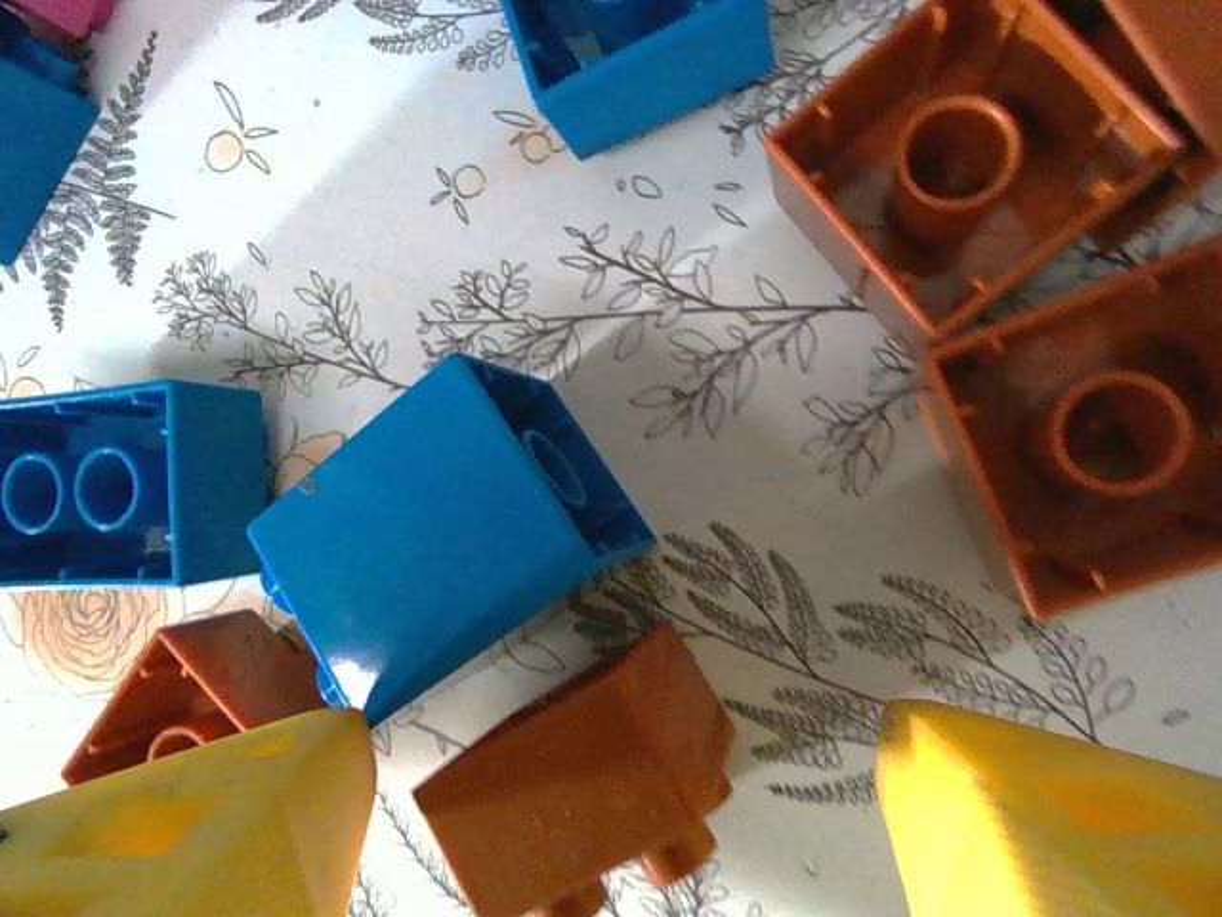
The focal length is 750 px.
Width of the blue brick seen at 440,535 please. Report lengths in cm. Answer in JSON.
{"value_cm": 3.1}

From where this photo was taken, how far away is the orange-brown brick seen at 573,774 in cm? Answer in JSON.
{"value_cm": 8.4}

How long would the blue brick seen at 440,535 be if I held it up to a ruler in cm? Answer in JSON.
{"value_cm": 4.6}

